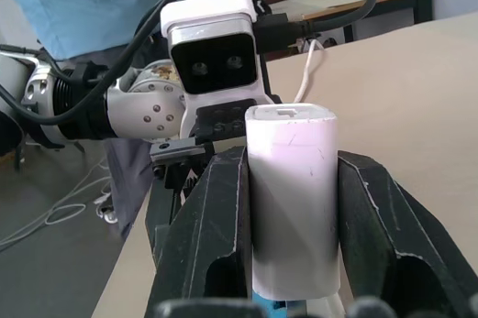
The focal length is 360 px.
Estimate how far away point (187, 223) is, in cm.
6.4
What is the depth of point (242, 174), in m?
0.078
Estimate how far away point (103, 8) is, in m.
0.823
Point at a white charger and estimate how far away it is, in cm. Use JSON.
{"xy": [290, 137], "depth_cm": 8.1}
